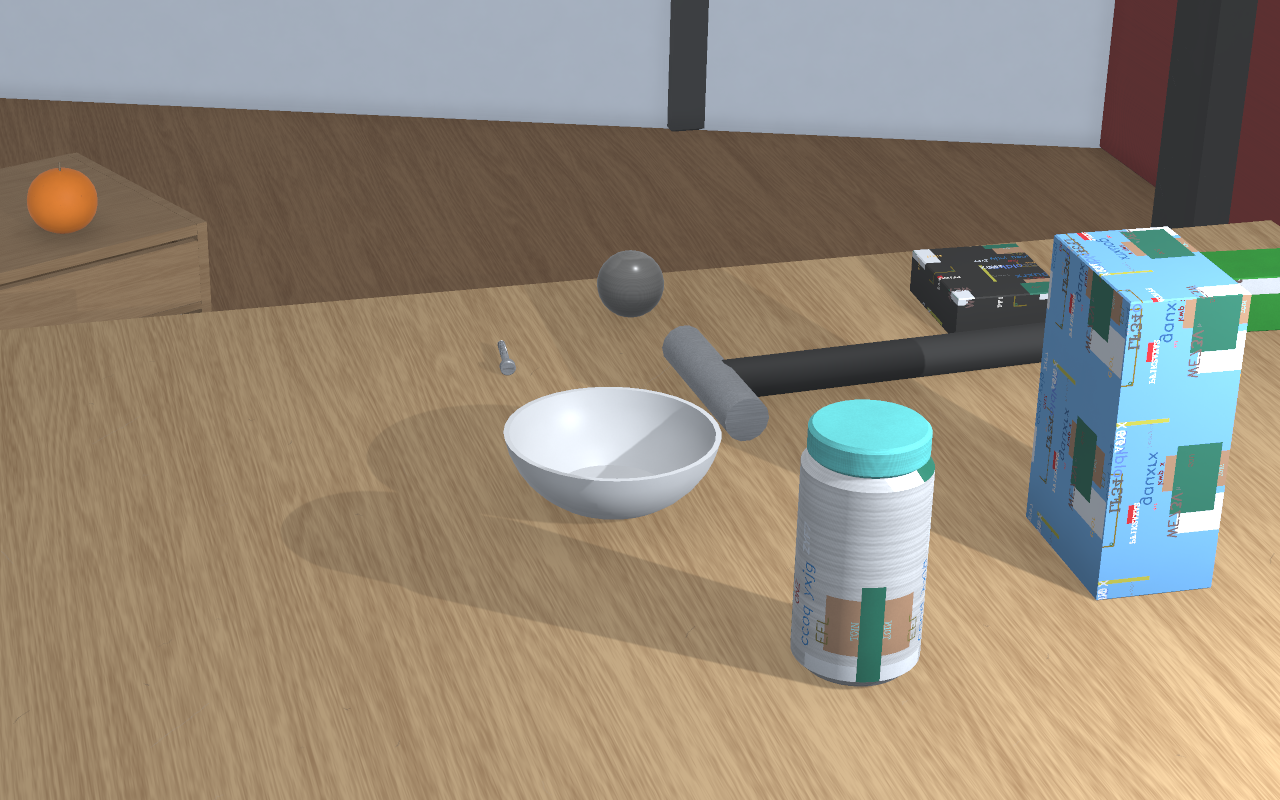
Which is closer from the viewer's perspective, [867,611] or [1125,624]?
[867,611]

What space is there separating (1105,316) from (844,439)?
171mm

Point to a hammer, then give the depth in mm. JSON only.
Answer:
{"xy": [835, 367], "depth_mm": 1453}

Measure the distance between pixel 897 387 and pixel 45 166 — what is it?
1.879 meters

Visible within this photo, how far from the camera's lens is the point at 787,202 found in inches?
175.36

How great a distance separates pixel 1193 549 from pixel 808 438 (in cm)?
23.9

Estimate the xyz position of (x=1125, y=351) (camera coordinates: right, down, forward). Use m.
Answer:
(0.235, -0.023, 1.182)

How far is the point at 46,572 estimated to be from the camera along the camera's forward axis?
1.243 metres

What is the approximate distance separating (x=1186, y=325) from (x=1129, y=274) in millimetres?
40

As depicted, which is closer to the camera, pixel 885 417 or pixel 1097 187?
pixel 885 417

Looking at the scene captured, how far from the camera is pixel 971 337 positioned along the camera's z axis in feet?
4.866

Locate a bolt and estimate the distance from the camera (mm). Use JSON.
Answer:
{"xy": [505, 362], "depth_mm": 1472}

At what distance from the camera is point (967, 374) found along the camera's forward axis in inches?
58.79

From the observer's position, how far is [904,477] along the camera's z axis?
3.663 feet

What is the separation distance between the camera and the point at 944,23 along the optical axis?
4.692 m

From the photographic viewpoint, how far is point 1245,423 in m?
1.438

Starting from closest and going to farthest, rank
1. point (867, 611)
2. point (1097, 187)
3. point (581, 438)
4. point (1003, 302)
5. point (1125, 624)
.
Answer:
point (867, 611), point (1125, 624), point (581, 438), point (1003, 302), point (1097, 187)

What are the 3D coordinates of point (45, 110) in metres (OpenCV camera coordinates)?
(-1.177, -0.573, 4.835)

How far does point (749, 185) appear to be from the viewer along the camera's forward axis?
453.2 centimetres
